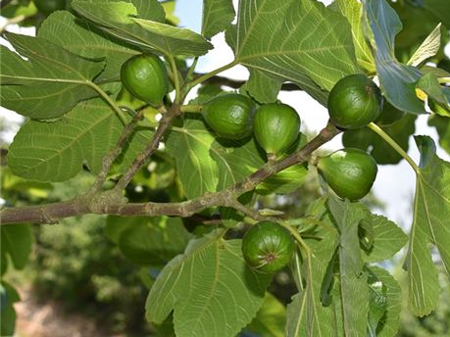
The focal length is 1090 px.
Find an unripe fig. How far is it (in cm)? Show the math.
Pixel: (348, 172)
Edges: (318, 163), (373, 180)
Size in pixels = sqrt((373 - 318)^2 + (180 - 163)^2) = 58 px
Physical size ≈ 4.0 cm
Depth = focal length * physical size / size in pixels = 1090 * 4.0 / 58 = 75.2 cm
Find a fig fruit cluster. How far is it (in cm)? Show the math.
Pixel: (254, 121)
Edges: (203, 109), (298, 133)
Size in pixels = sqrt((298 - 203)^2 + (133 - 109)^2) = 98 px
Physical size ≈ 6.9 cm
Depth = focal length * physical size / size in pixels = 1090 * 6.9 / 98 = 76.7 cm
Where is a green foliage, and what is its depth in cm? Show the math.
Pixel: (439, 226)
Edges: (431, 311), (433, 142)
Size in pixels = sqrt((433 - 431)^2 + (311 - 142)^2) = 169 px
Physical size ≈ 11.8 cm
Depth = focal length * physical size / size in pixels = 1090 * 11.8 / 169 = 76.1 cm
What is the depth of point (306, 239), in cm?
79.7
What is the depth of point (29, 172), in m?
0.896
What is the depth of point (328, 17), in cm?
71.8
